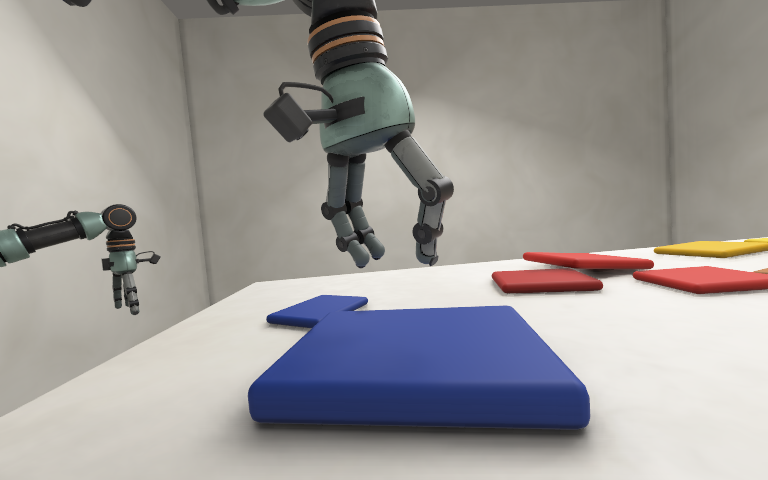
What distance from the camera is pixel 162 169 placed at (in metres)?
1.936

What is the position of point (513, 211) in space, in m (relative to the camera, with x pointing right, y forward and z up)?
(1.021, 2.475, 0.225)

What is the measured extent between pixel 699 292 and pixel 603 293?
109 millimetres

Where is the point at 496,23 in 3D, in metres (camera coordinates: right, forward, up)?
(0.857, 2.393, 1.650)

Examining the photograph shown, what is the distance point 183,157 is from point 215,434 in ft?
8.036

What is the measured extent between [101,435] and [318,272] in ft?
7.258

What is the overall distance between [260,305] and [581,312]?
506 mm

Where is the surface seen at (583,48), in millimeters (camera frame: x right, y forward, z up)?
(1552, 2442, 1490)

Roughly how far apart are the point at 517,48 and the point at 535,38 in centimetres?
16.1

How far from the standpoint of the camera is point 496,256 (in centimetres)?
248.5

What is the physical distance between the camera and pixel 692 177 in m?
2.366

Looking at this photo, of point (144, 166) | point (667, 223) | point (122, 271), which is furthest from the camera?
point (667, 223)

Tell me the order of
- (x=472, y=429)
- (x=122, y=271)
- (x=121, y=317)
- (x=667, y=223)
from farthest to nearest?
(x=667, y=223) > (x=121, y=317) > (x=122, y=271) > (x=472, y=429)

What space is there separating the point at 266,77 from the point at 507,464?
268.4cm

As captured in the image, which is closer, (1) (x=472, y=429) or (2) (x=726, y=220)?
(1) (x=472, y=429)

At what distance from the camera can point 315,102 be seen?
2.342 meters

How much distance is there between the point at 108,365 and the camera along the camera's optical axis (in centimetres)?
34.5

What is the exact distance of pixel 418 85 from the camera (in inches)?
93.74

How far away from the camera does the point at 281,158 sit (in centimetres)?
234.8

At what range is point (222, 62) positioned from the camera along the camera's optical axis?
228.9 centimetres

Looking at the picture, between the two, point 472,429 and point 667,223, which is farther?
point 667,223

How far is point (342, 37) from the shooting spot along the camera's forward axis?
0.223m
